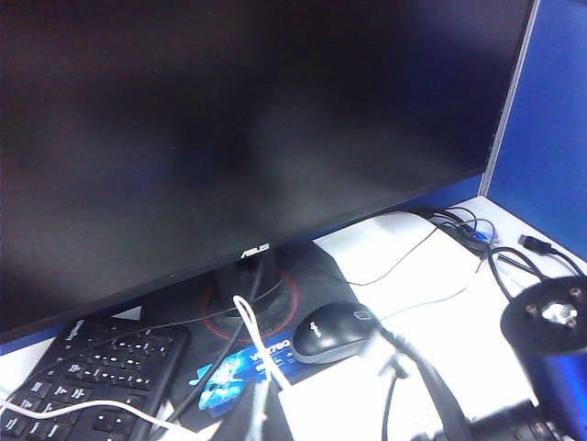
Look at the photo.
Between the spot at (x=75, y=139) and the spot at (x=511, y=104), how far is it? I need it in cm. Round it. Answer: 63 centimetres
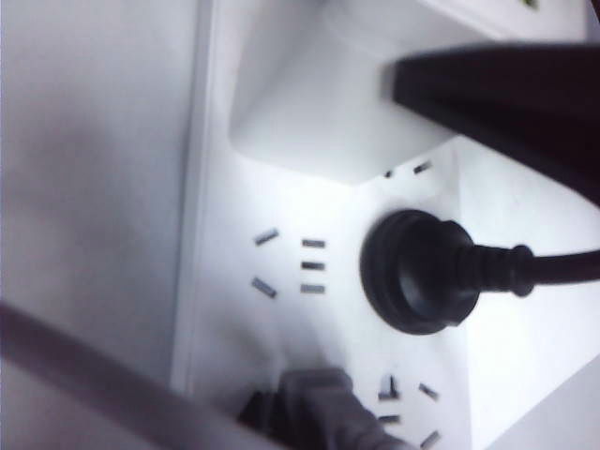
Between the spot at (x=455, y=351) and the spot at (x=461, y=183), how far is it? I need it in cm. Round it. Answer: 7 centimetres
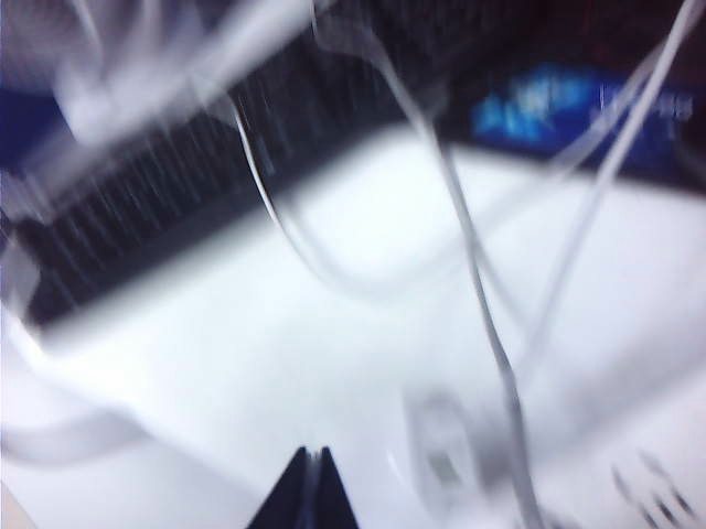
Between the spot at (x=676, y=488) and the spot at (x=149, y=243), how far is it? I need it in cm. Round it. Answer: 35 centimetres
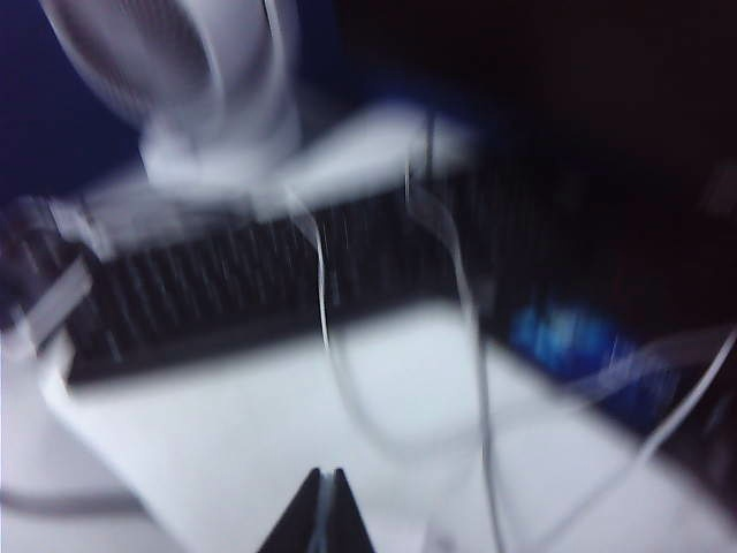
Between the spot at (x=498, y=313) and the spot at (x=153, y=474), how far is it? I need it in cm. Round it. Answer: 29 centimetres
